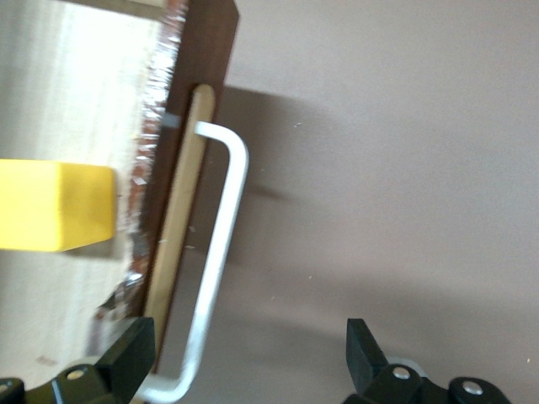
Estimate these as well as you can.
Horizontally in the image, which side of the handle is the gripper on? Right
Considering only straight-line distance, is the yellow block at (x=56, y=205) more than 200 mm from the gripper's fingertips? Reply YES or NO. NO
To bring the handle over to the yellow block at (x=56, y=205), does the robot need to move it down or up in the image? Up
